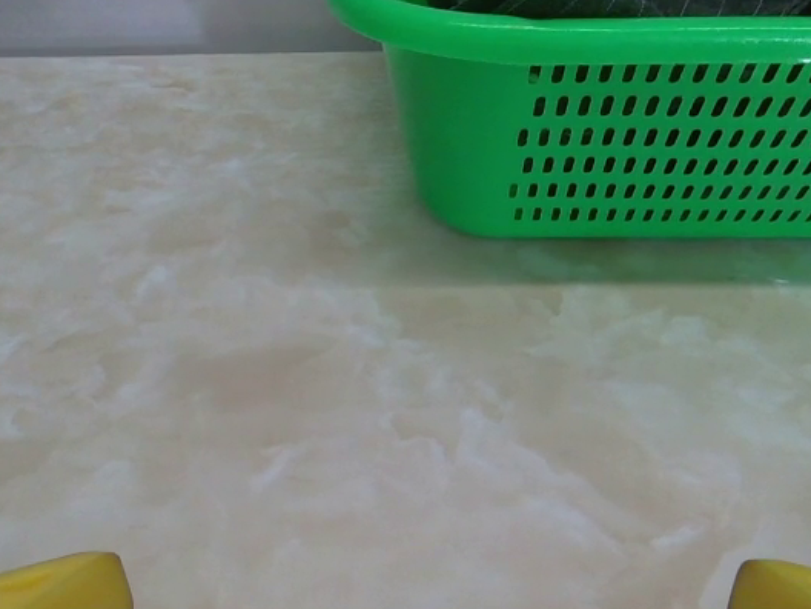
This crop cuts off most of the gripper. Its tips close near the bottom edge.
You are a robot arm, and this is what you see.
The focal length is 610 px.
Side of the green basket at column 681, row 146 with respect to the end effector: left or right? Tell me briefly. Right, no doubt.
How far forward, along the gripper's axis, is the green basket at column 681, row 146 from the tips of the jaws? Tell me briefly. 5.9 inches in the pointing direction.
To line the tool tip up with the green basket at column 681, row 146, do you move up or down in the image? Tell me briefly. Up.
